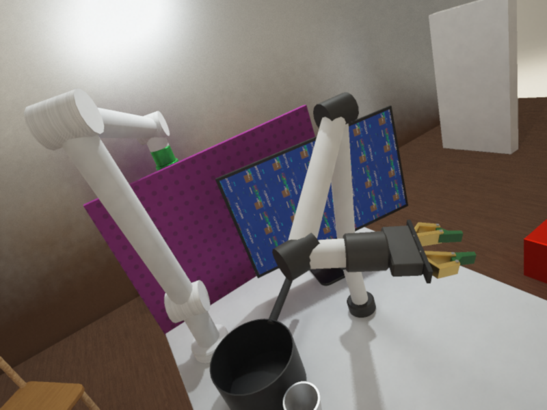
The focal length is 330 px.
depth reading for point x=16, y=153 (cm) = 228
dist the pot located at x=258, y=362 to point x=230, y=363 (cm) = 7
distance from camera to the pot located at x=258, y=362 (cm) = 86
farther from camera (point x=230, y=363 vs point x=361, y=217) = point x=361, y=217
